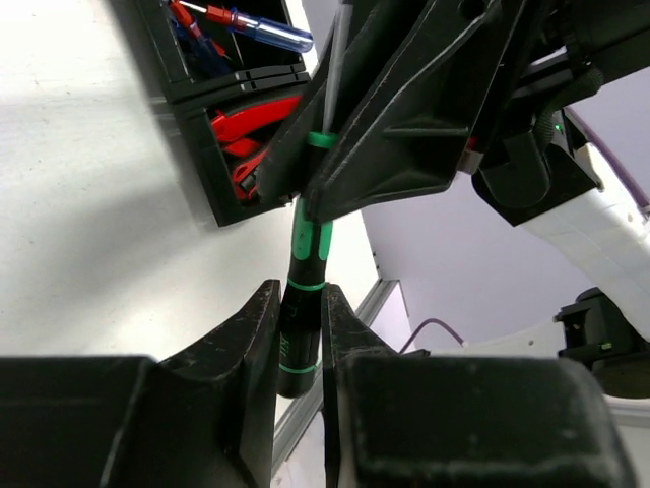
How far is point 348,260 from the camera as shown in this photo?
2.262 ft

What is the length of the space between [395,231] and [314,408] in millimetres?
412

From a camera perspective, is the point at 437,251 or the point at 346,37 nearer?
the point at 346,37

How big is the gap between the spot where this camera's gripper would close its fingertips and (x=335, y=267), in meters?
0.496

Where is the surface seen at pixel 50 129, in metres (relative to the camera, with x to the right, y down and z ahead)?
(-0.195, -0.086, 0.287)

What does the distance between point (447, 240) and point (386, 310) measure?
18.2cm

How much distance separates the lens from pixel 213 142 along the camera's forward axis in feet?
1.219

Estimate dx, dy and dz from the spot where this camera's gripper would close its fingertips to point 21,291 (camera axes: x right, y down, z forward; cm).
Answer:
(-19.0, 1.2, 11.1)

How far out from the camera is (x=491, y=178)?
0.774 feet

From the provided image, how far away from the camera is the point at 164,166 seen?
372mm

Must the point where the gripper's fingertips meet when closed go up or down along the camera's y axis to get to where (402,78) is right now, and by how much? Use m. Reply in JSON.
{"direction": "up", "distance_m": 0.067}

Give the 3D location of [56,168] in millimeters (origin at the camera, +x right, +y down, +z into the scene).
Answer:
(-191, -58, 288)

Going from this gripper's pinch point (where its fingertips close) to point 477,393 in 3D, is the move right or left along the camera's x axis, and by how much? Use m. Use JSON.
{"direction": "right", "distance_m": 0.019}

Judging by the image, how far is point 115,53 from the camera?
0.340m

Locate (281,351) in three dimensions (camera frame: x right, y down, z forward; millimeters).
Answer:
(-13, 38, 147)

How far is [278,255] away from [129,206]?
0.212 m

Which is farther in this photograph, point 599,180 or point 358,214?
point 358,214

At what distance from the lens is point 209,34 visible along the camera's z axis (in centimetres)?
40.3

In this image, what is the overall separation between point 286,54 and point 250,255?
23.8cm

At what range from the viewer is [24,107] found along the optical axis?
275 millimetres

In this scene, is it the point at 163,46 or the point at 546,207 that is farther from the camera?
the point at 163,46

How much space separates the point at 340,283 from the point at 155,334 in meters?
0.356

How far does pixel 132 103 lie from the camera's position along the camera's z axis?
13.76 inches

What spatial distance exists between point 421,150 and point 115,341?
282 millimetres

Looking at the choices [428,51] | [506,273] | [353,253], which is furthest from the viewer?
[506,273]

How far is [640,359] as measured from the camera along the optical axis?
321mm

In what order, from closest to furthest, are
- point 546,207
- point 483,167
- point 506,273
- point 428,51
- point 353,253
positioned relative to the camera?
point 428,51 → point 483,167 → point 546,207 → point 353,253 → point 506,273
